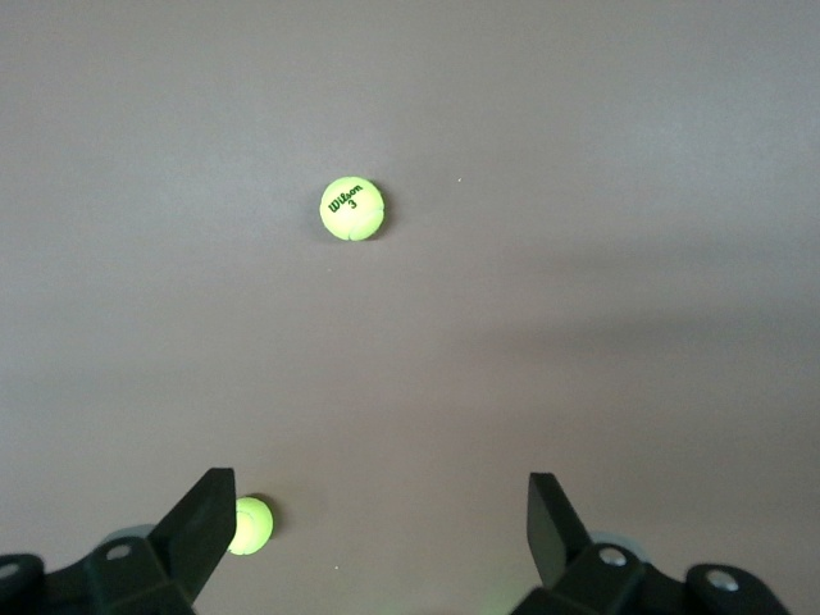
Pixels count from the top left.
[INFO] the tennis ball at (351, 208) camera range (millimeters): 511
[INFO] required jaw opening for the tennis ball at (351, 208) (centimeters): 6.6
